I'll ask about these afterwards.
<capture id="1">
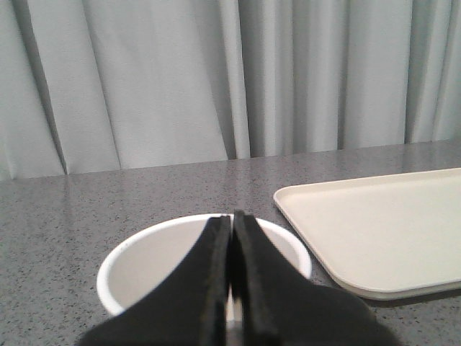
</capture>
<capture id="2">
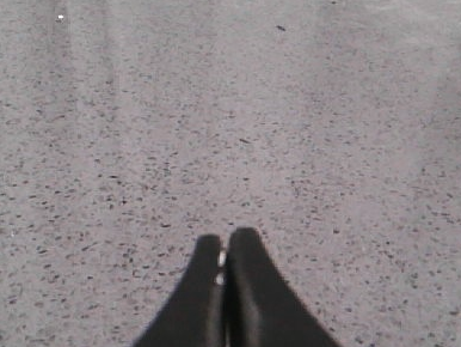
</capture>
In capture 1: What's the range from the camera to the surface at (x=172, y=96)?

approx. 60.4 centimeters

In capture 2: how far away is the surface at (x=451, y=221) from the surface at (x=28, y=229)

approx. 17.8 centimeters

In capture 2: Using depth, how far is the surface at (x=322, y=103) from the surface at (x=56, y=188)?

approx. 16.5 centimeters

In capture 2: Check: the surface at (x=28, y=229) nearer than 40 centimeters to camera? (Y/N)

Y

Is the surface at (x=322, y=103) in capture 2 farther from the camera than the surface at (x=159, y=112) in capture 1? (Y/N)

N

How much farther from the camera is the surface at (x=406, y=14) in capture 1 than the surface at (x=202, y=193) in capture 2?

37.0 centimeters

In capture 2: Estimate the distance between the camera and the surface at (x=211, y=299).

approx. 8.9 centimeters

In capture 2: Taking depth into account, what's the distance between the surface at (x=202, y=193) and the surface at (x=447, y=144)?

approx. 14.6 centimeters

